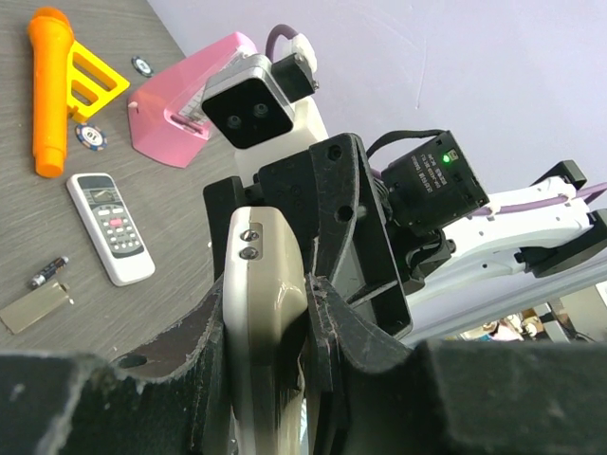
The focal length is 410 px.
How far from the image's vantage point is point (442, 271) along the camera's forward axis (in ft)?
1.607

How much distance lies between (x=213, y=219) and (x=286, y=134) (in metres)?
0.063

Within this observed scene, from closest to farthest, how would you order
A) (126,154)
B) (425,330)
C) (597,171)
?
(126,154) < (597,171) < (425,330)

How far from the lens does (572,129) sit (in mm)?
708

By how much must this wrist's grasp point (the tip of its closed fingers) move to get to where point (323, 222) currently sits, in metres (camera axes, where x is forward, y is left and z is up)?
(0.040, -0.020, 0.021)

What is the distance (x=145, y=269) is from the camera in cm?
45.2

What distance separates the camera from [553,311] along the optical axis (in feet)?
3.015

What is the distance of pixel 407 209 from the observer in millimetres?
277

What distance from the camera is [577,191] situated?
438 millimetres

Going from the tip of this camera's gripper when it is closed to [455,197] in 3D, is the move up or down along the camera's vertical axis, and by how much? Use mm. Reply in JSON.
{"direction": "up", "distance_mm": 38}

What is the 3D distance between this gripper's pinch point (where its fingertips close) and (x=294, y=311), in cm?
4.5

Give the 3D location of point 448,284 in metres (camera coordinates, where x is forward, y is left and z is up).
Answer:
(0.514, -0.178, -0.071)

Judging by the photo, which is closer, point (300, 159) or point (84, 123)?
point (300, 159)

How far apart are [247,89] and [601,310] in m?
0.956

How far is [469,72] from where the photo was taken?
0.719 meters

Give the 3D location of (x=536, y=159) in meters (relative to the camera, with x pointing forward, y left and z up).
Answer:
(0.740, -0.410, 0.119)

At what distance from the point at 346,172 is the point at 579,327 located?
968 mm

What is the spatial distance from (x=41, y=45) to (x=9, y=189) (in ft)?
0.640

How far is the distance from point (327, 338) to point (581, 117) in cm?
79.2

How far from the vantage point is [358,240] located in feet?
0.677

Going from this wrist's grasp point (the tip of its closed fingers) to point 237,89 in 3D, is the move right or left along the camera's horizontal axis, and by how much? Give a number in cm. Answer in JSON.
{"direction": "left", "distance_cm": 2.4}

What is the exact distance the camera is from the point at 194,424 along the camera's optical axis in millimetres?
61

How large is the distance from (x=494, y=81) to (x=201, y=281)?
0.590 meters

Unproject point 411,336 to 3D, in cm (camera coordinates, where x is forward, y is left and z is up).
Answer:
(92.7, -23.9, -24.5)

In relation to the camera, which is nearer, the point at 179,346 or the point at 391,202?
the point at 179,346

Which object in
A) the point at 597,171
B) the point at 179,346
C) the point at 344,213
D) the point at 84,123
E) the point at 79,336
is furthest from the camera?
the point at 597,171
